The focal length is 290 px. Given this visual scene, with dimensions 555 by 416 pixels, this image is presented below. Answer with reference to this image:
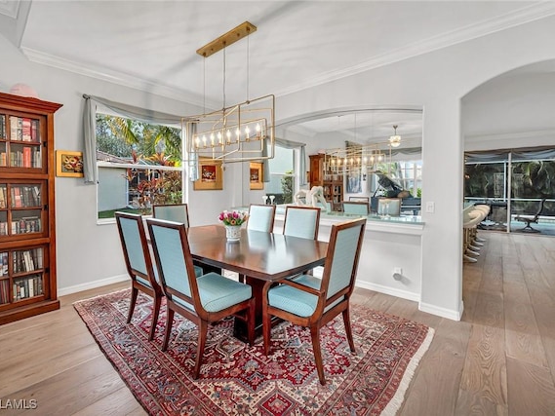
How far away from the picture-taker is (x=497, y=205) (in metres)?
8.16

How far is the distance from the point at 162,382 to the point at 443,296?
262cm

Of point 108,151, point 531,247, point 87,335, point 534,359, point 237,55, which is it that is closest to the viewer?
point 534,359

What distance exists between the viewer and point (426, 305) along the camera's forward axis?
295 centimetres

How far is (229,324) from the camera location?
2642mm

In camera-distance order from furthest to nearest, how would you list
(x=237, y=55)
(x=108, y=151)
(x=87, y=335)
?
(x=108, y=151) > (x=237, y=55) > (x=87, y=335)

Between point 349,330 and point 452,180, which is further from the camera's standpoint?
point 452,180

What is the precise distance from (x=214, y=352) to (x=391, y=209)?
145 inches

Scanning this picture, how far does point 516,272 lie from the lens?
427cm

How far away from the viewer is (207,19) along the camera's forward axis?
2450 mm

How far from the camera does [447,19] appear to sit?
244 centimetres

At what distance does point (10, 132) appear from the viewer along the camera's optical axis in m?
2.76

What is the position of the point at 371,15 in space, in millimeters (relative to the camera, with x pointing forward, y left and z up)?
(2362, -780, 1602)

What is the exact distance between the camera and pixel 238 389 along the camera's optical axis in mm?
1816

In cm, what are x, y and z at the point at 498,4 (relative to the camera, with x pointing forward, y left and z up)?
(221, -174, 160)

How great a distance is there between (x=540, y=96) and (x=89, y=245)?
7092 mm

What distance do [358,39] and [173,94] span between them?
9.11 feet

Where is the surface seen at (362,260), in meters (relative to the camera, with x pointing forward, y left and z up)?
(3.68, -1.10, -0.68)

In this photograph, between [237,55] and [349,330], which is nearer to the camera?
[349,330]

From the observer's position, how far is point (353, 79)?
3407 millimetres

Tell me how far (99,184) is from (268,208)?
2254mm

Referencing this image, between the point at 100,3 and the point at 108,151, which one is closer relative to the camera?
the point at 100,3

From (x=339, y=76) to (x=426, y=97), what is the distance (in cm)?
109
